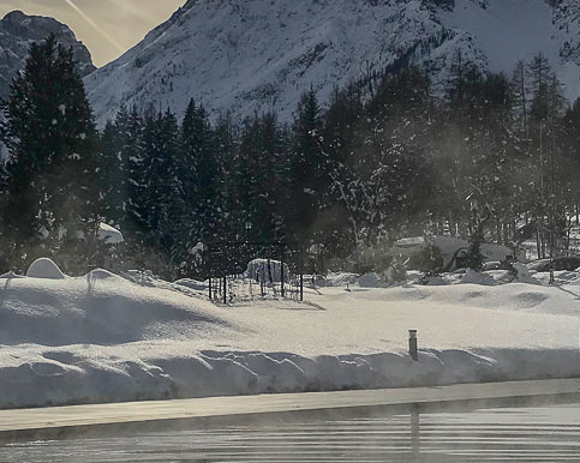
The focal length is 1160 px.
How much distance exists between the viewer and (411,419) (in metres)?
18.3

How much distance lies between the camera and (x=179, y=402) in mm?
19413

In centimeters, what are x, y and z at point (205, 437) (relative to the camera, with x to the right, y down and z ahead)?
(-115, 281, 1590)

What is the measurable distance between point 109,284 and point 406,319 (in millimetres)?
9035

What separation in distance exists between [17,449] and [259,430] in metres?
3.70

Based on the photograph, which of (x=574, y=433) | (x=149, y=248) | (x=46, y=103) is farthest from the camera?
(x=149, y=248)

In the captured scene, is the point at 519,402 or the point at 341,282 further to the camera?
the point at 341,282

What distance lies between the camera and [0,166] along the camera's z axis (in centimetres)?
5391

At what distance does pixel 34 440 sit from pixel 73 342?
27.3 feet

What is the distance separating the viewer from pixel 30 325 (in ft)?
78.5

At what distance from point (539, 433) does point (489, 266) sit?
4774cm

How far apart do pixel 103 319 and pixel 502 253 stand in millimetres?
50689

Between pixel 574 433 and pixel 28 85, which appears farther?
pixel 28 85

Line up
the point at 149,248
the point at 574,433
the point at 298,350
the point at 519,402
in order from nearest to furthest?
the point at 574,433
the point at 519,402
the point at 298,350
the point at 149,248

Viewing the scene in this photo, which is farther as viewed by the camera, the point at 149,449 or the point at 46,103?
the point at 46,103

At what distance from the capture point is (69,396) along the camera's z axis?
19315 mm

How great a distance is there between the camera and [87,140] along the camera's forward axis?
5342 cm

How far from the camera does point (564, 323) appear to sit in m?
32.7

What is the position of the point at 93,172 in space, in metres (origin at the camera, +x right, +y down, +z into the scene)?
(-9.18, -2.77, 53.47)

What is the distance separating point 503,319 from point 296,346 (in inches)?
407

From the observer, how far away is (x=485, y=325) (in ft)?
105

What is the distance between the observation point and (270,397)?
20.2 metres

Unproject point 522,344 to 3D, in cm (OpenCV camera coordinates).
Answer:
(526, 256, 2705)
